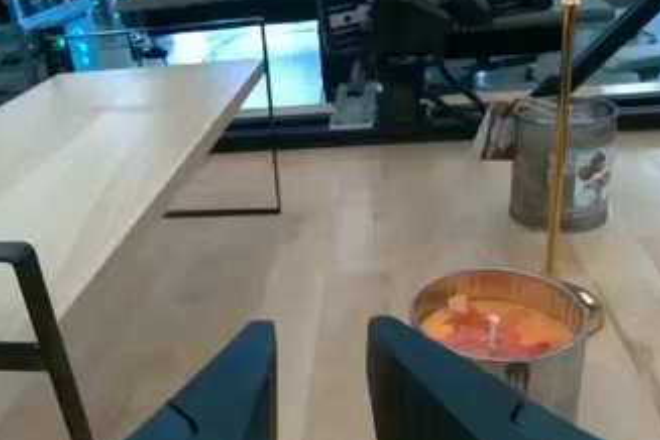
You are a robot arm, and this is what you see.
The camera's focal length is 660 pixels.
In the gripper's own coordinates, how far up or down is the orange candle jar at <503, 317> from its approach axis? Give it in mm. down by 91 mm
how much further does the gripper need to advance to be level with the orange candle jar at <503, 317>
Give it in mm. 180 mm
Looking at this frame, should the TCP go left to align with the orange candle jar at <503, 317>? no
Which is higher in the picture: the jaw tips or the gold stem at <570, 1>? the gold stem at <570, 1>
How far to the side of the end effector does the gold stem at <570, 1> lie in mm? right by 159 mm
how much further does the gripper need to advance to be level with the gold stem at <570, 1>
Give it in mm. 277 mm
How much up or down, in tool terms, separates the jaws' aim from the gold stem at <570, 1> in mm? up by 50 mm
